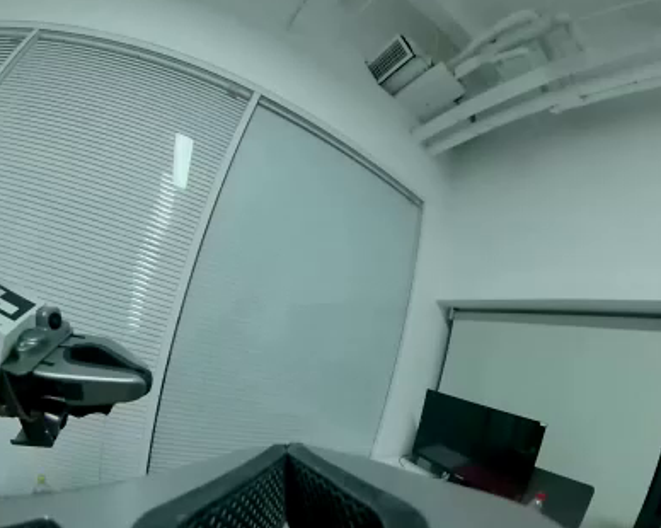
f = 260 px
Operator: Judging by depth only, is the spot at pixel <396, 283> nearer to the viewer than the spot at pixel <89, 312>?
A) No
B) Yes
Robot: A
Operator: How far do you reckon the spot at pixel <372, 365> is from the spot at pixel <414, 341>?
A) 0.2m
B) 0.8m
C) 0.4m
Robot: C
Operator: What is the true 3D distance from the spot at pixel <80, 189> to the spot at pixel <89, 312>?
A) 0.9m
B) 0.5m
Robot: B
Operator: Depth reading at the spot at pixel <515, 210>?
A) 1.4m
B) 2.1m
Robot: A
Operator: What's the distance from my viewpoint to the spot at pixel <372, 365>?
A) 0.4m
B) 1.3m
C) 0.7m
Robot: B
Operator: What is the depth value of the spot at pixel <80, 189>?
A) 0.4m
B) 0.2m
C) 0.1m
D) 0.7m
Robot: D
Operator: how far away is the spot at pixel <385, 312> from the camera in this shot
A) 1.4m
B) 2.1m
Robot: A
